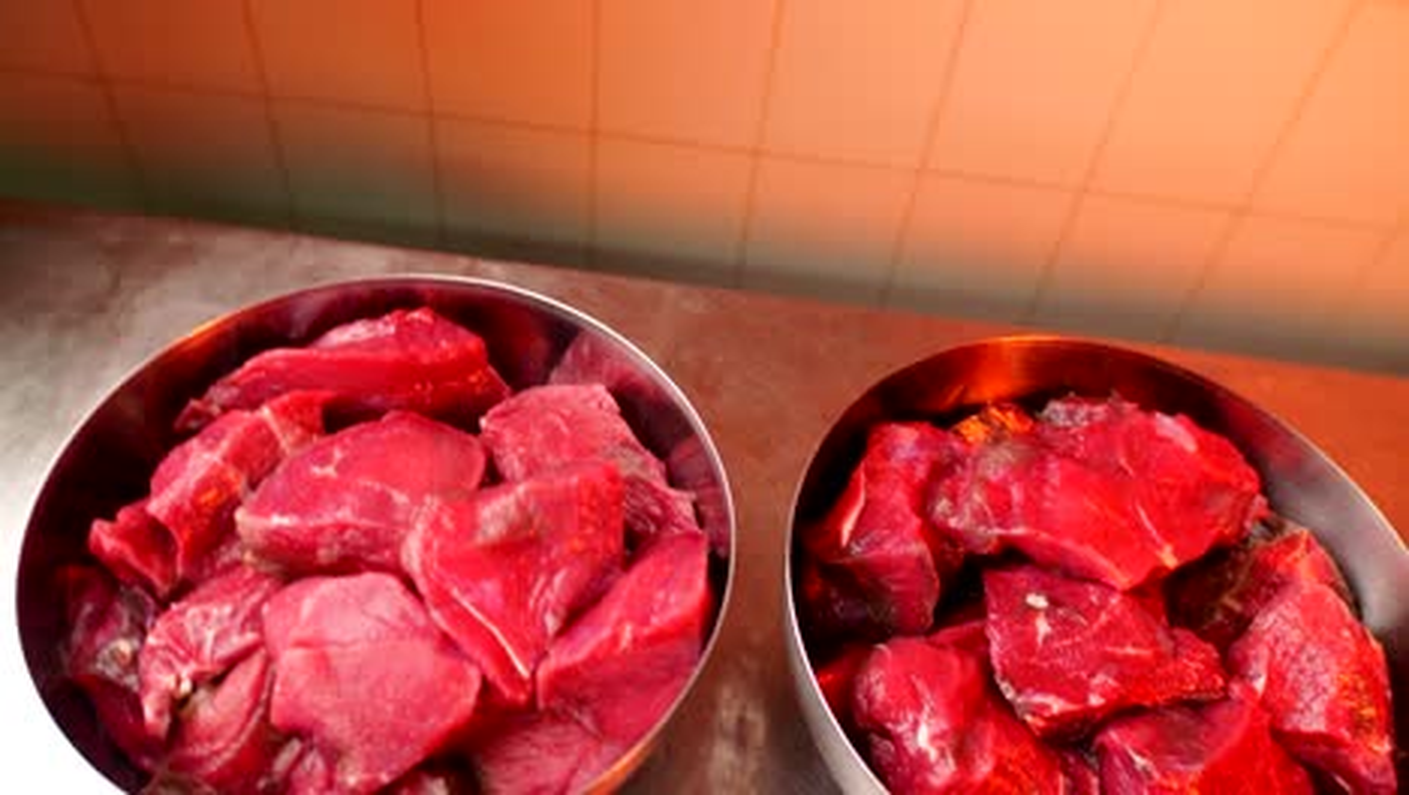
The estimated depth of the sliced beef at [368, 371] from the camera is 24.4 inches.
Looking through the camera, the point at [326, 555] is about 22.2 inches away.
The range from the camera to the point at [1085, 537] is 23.0 inches.
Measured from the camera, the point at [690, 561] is 22.3 inches away.
